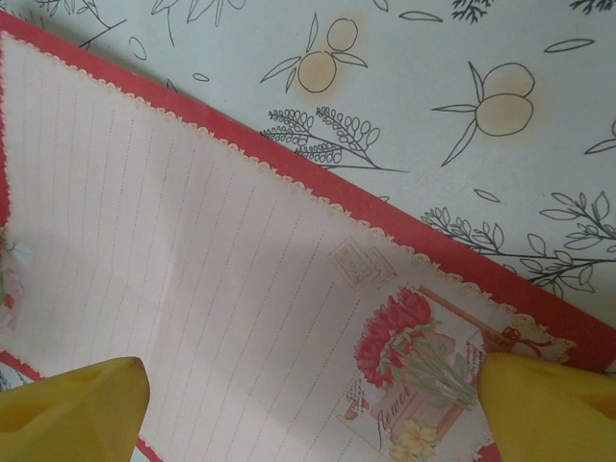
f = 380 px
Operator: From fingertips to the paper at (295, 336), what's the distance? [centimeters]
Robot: 2.8 cm
